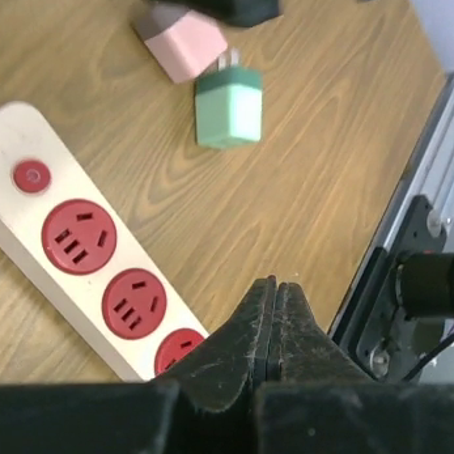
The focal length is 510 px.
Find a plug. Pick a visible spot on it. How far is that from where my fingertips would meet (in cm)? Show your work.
Where the fingertips would meet: at (278, 289), depth: about 14.9 cm
Plug: at (229, 94), depth: about 31.1 cm
Ahead = object depth - fingertip depth = 31.1 - 14.9 = 16.2 cm
Right of the fingertips: about -3.6 cm
Down from the fingertips: about -10.1 cm
Straight-line distance = sqrt(ahead^2 + right^2 + down^2) = sqrt(16.2^2 + (-3.6)^2 + (-10.1)^2) = 19.4 cm
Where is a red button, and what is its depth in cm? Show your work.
Position in the image: (30, 174)
Edges: (32, 160), (32, 192)
Size in the image = 192 - 160 = 32 px
Actual size: about 1.5 cm
Distance = focal length * actual size / size in the image = 510 * 1.5 / 32 = 23.9 cm
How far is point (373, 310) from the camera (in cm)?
45.7
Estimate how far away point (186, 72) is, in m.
0.312
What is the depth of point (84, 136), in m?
0.280
